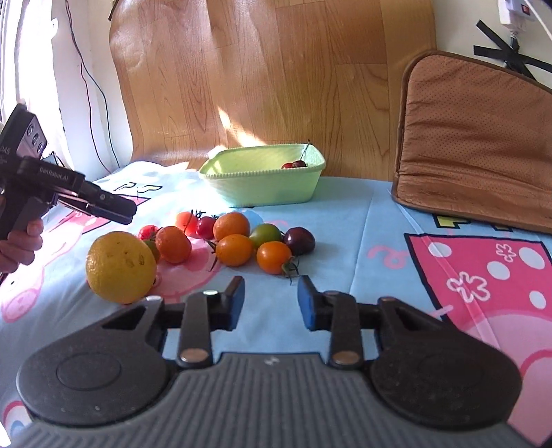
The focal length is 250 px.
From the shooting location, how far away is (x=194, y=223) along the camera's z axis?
290 millimetres

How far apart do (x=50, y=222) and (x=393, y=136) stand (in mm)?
694

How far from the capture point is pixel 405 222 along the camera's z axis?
0.890 feet

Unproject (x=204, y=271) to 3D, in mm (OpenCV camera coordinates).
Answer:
(-61, 47, 234)

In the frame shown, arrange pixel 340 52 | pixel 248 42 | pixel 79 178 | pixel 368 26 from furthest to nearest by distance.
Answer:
pixel 248 42
pixel 340 52
pixel 368 26
pixel 79 178

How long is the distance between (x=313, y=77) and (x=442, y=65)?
227 millimetres

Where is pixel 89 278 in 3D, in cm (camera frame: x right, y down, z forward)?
(-15.4, 4.9, 17.7)

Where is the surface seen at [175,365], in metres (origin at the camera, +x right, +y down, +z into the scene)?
(-0.023, 0.035, 0.053)

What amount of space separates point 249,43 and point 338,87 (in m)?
0.187

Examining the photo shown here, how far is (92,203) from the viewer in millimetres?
207

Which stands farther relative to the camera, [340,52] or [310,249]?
[340,52]

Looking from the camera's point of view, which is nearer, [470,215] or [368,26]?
[470,215]

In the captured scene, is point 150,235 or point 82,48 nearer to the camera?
point 150,235

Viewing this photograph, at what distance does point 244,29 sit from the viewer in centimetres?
38.7

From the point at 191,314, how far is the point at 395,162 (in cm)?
43.2

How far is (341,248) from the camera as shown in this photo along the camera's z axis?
0.243 meters

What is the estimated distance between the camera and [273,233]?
0.241 meters

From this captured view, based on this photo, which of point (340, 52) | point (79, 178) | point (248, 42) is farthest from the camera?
point (248, 42)

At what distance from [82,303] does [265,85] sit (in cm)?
44.9

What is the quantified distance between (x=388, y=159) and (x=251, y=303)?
366 millimetres

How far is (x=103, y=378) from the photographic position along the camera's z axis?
1.63 inches

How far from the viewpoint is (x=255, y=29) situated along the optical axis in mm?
377

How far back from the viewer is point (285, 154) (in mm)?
463
